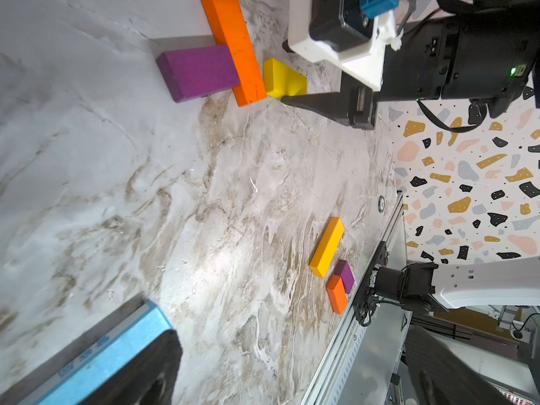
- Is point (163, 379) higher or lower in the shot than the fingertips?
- In the shot, point (163, 379) appears lower than the fingertips.
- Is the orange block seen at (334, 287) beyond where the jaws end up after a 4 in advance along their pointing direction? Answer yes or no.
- Yes
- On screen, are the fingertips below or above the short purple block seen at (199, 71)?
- In the image, the fingertips are below the short purple block seen at (199, 71).
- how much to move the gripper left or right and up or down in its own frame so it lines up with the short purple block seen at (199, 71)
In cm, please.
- Shift 7.1 cm left and 9.8 cm up.
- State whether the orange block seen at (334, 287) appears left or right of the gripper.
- From what I can see, right.
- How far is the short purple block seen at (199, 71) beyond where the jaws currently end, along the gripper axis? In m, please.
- Close to 0.137 m.
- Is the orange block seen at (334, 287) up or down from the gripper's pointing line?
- Move down.
